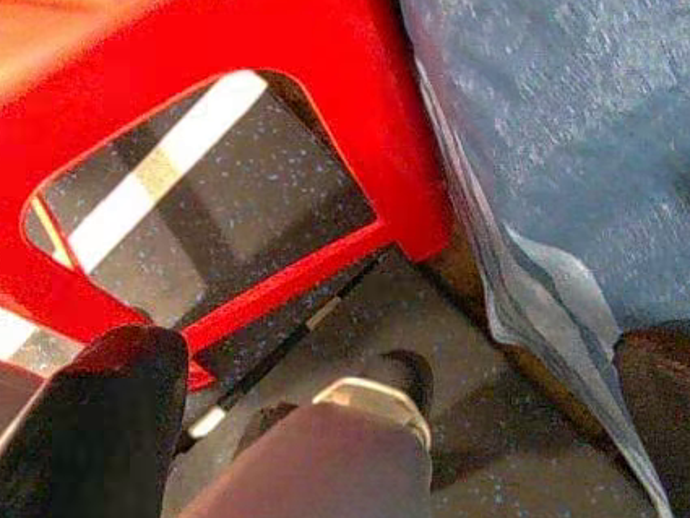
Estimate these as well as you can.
> Say which is more distant from the camera: pixel 603,205 or the red stool at 119,91.
the red stool at 119,91
> From where this photo was taken, how far away is pixel 633,150? Give it in cm.
roughly 19.2 cm
> does the camera sit more than 9 cm from pixel 655,280
yes
> Is pixel 588,366 or pixel 345,203 the nearer one?
pixel 588,366
> Pixel 263,158 and pixel 603,250: which of them is farther from the lens?
pixel 263,158
> Give me the direct distance from the red stool at 119,91 to pixel 603,250. Give it in cm.
roughly 20.5 cm
> Q: distance between pixel 633,150 and pixel 603,205? Give it in cm.
roughly 3.5 cm
